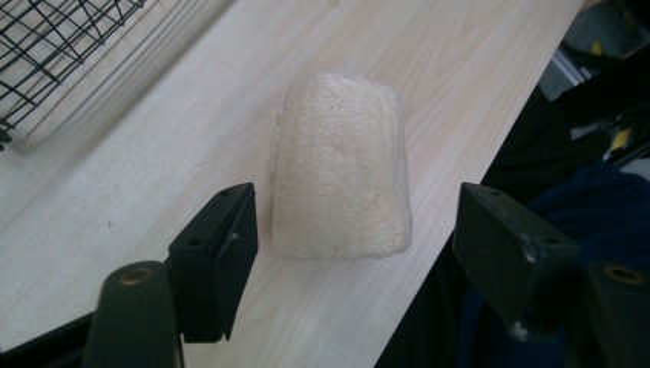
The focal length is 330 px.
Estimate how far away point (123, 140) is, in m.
0.159
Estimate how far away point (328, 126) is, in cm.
13.6
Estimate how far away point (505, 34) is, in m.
0.247
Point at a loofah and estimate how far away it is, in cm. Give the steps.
Position in the image: (342, 164)
Endpoints: (341, 72), (341, 258)
Size in pixels = 258 - 72 = 186 px
Actual size ≈ 7.7 cm
Depth = focal length * actual size / size in pixels = 330 * 7.7 / 186 = 13.7 cm
